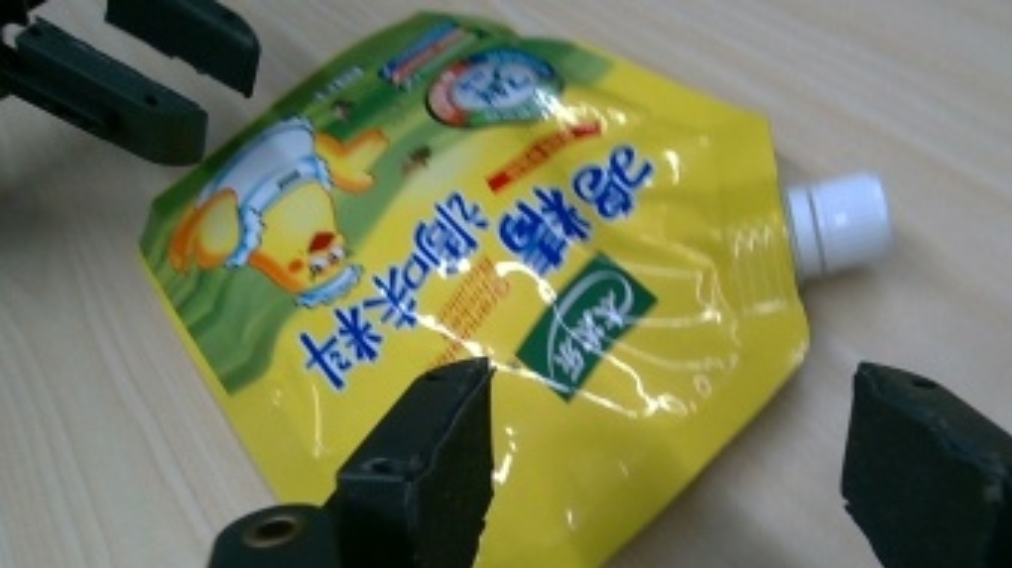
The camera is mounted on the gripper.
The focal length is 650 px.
Let's figure out how wide the small white screw cap is. [m] Roughly is fine.

0.02 m

Camera-to-small white screw cap range? [m] Roughly is fine.

0.15 m

